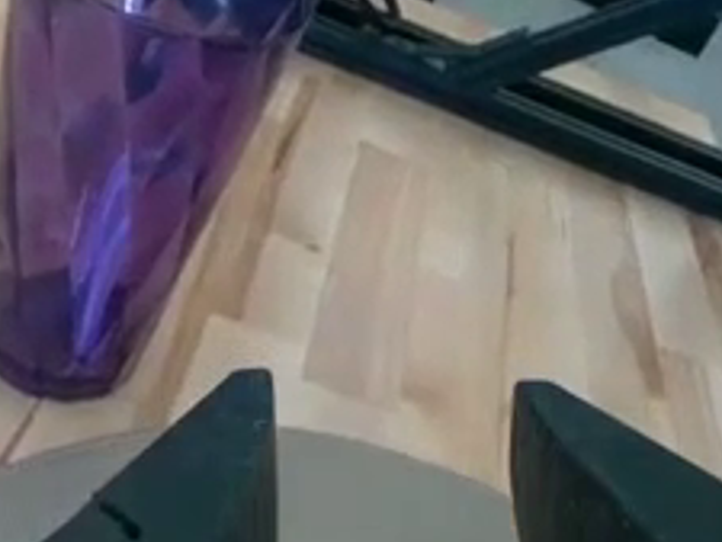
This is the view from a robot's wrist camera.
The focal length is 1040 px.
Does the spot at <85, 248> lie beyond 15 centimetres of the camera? yes
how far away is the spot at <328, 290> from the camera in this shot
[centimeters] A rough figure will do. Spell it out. forty-eight centimetres
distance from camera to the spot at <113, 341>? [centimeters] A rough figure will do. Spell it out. thirty-six centimetres
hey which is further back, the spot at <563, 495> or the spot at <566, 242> the spot at <566, 242>
